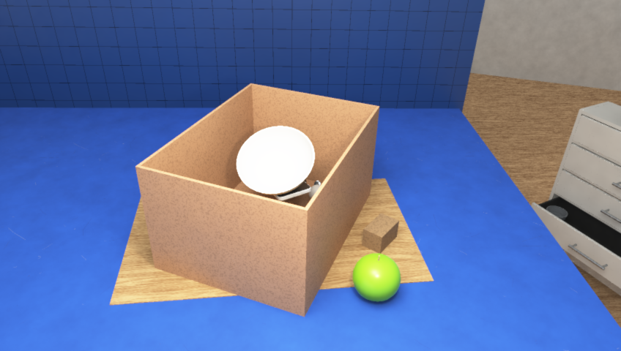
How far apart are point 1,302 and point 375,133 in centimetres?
75.6

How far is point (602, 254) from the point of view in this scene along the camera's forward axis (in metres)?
1.834

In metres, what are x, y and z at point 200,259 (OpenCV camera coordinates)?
(-0.190, 0.146, 0.849)

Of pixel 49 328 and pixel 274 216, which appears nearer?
pixel 274 216

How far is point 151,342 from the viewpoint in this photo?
77.0 cm

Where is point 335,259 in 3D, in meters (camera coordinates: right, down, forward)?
(0.048, 0.162, 0.941)

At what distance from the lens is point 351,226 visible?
1.014 meters

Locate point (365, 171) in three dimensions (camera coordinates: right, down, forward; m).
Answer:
(0.116, -0.008, 1.033)

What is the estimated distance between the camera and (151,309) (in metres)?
0.827

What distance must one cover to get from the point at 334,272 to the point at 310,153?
9.50 inches

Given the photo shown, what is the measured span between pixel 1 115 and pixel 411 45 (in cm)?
122.3

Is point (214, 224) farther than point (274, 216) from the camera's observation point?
Yes

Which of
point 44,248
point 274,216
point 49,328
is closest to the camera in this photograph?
point 274,216

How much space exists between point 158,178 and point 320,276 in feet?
1.054

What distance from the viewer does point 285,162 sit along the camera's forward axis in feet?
3.359

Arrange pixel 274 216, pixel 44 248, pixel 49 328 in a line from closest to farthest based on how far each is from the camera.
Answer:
pixel 274 216 → pixel 49 328 → pixel 44 248

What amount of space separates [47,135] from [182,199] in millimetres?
768

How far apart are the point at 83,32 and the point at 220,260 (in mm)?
916

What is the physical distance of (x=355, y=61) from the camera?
4.808 ft

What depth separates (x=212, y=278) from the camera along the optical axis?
862 mm

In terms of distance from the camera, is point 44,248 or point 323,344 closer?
point 323,344

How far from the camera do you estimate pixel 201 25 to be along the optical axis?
138.6 centimetres

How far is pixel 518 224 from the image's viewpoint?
105.3 centimetres
